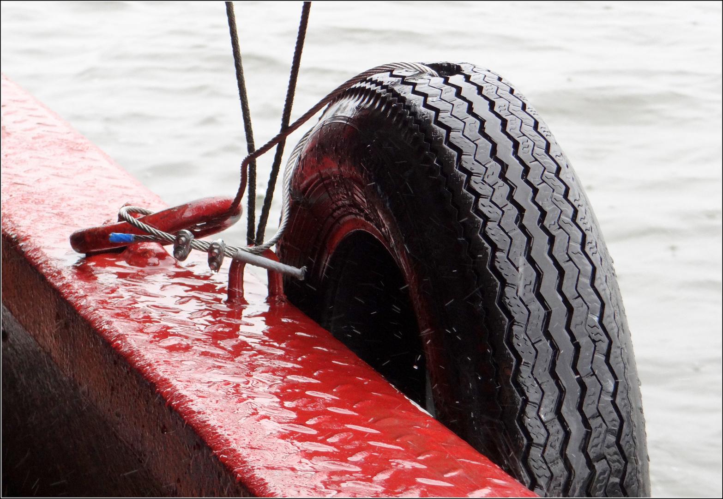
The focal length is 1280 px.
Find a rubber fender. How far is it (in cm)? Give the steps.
Location: (470, 272)
Opposite edges: (347, 92), (622, 493)
Apparent size = sqrt((622 - 347)**2 + (493 - 92)**2) = 486 px
Real size ~ 78.0 cm
Distance from the camera = focal length * real size / apparent size = 1280 * 78.0 / 486 = 205.4 cm
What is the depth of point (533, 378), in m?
1.987
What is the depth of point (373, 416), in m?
1.932
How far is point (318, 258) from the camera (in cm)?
241.9
